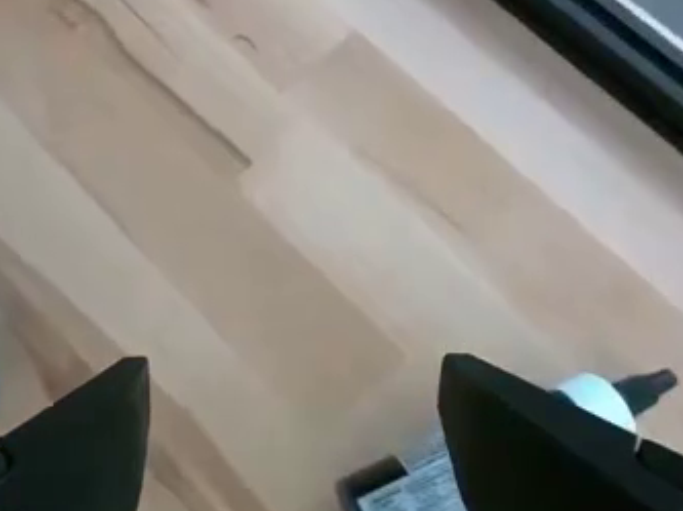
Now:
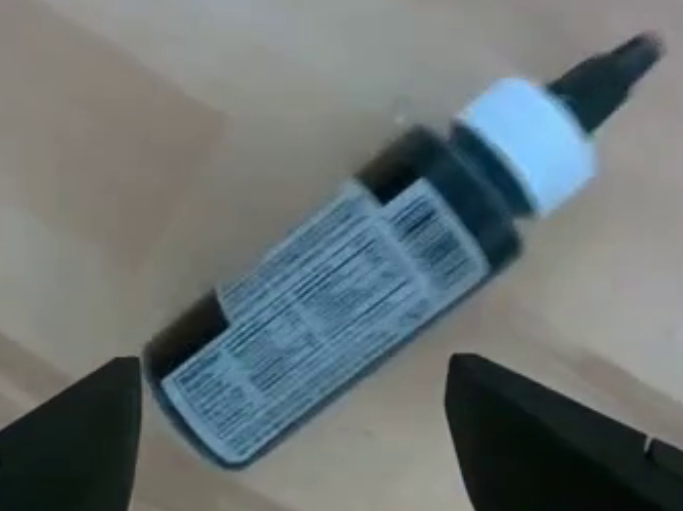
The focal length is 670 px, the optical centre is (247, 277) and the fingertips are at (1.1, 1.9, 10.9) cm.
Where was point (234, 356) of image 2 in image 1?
[410, 492]
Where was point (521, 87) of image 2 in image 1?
[598, 378]
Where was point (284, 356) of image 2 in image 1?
[440, 500]
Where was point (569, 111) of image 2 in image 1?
[624, 400]
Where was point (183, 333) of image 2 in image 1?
[374, 473]
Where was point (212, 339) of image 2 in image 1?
[396, 480]
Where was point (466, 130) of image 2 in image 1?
[564, 394]
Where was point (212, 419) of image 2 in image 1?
out of view
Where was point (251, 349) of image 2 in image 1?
[421, 491]
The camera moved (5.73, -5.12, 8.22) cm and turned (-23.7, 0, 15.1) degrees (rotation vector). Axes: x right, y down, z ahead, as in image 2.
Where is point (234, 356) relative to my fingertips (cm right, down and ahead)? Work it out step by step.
In image 1: (410, 492)
Lens distortion: small
With the camera's turn undone = (410, 492) rotated by (23.7, 0, -15.1) degrees = (418, 163)
Disparity in y = 163 - 356 = -193 px
Pixels from centre = 163 - 277 = -114 px
Depth = (focal length × move down - pixels from centre × move ahead) / disparity = (670 × (-5.12) - (-114) × 8.22) / (-193) = (-3430.4 - (-937.08)) / (-193) = -2493.32 / (-193) = 12.9 cm
Right of the camera = (x - centre x) × depth / focal length = (234 - 247) × 12.9 / 670 = -0.3 cm
Down from the camera = (y - centre y) × depth / focal length = (356 - 277) × 12.9 / 670 = 1.5 cm
Offset = (right, down, depth) - fingertips = (-0.3, 1.5, 12.9) - (1.1, 1.9, 10.9) = (-1.4, -0.4, 2.0) cm
Between the fingers? no
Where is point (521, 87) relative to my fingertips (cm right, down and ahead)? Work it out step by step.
In image 1: (598, 378)
Lens distortion: small
With the camera's turn undone = (598, 378) rotated by (23.7, 0, -15.1) degrees = (594, -3)
Disparity in y = -3 - 87 = -90 px
Pixels from centre = -3 - 277 = -280 px
Depth = (focal length × move down - pixels from centre × move ahead) / disparity = (670 × (-5.12) - (-280) × 8.22) / (-90) = (-3430.4 - (-2301.6)) / (-90) = -1128.8 / (-90) = 12.5 cm
Right of the camera = (x - centre x) × depth / focal length = (521 - 247) × 12.5 / 670 = 5.1 cm
Down from the camera = (y - centre y) × depth / focal length = (87 - 277) × 12.5 / 670 = -3.5 cm
Offset = (right, down, depth) - fingertips = (5.1, -3.5, 12.5) - (1.1, 1.9, 10.9) = (4.0, -5.4, 1.6) cm
Between the fingers? no
